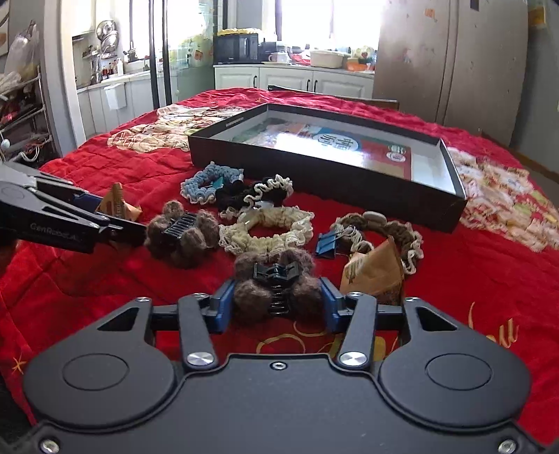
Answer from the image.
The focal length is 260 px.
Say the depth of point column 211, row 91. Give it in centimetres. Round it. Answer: 74 cm.
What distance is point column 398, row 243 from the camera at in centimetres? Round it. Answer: 20 cm.
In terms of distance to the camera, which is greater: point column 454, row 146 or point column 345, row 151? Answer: Point column 454, row 146.
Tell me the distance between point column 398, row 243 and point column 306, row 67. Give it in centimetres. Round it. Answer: 188 cm.
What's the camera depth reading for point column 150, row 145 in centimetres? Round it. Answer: 39 cm.
